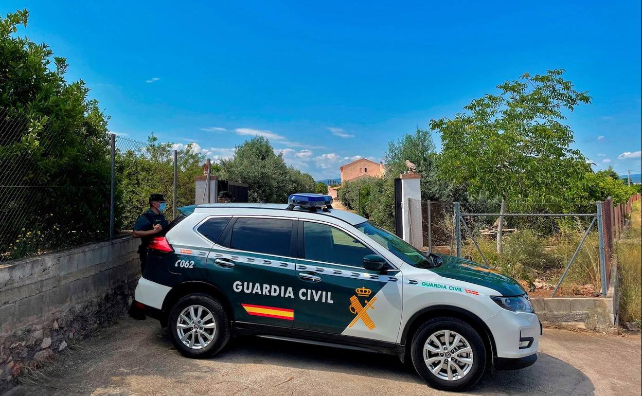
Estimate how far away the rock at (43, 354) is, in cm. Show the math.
Endpoints: (33, 358), (52, 351)
Real span: about 22.5 cm
Apparent span = sqrt((52 - 33)^2 + (358 - 351)^2) = 20 px
Focal length: about 400 px
Depth = focal length * real span / apparent span = 400 * 22.5 / 20 = 450.0 cm
